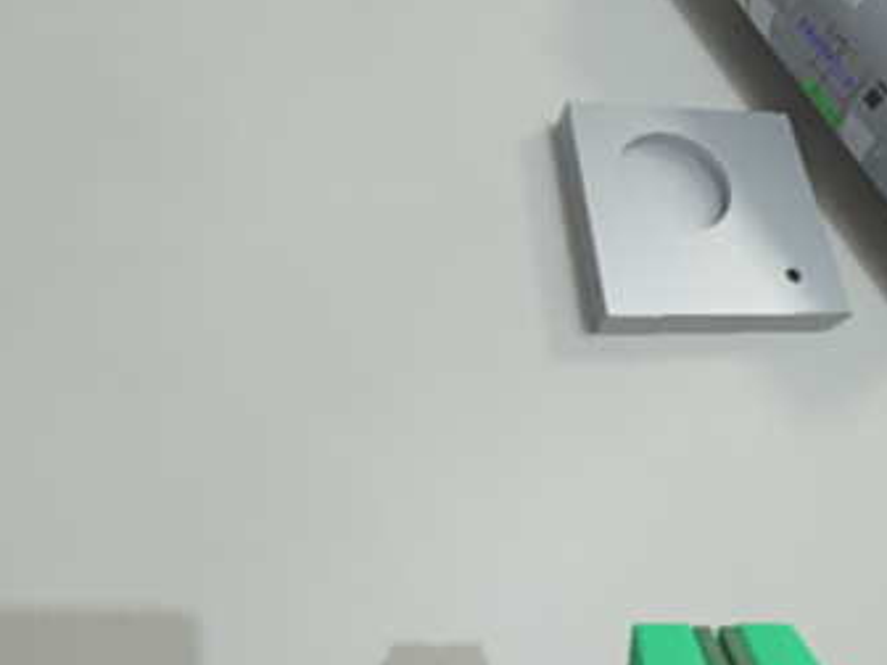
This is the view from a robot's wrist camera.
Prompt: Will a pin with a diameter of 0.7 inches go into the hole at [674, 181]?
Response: yes

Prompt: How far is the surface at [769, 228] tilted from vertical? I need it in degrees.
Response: 90 deg

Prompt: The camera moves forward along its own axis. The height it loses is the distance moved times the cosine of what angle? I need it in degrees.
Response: 26 deg

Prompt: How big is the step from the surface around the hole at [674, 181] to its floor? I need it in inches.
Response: 0.2 inches

